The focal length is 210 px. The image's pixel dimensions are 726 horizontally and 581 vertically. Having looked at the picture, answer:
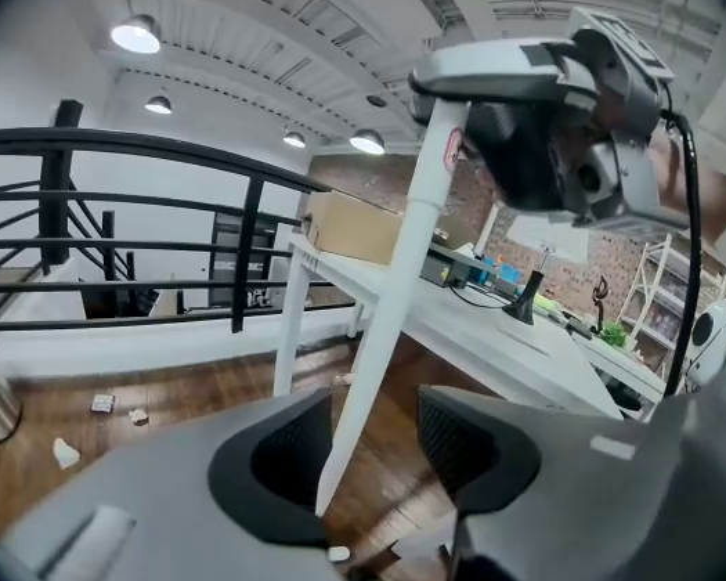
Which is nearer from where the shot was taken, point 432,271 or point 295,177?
point 432,271

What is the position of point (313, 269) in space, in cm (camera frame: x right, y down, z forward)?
(-13.7, -5.9, 56.5)

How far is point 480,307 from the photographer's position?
0.451m

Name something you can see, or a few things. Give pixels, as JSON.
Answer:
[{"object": "handle", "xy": [390, 287]}]

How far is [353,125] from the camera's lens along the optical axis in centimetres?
409.9

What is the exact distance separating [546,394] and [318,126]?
250.60 inches

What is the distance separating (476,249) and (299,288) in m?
2.906

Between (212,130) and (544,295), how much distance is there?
7.157 m

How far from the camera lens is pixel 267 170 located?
0.800 metres

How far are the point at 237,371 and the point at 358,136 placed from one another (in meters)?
2.933

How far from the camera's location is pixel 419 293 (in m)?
0.387

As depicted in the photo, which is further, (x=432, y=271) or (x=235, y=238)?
(x=235, y=238)

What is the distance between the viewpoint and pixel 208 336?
0.940 metres

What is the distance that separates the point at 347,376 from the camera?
111.2cm

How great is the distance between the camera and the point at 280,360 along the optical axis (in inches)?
29.08

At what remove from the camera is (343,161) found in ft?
15.602

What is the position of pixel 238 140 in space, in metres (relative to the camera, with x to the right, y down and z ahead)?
(-3.085, -3.671, 4.037)
